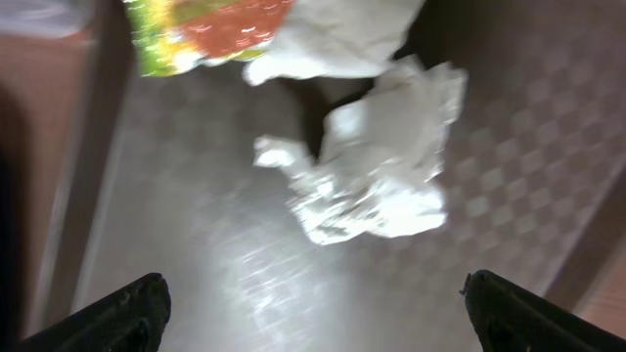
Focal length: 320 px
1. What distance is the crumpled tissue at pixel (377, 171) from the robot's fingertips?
0.056 m
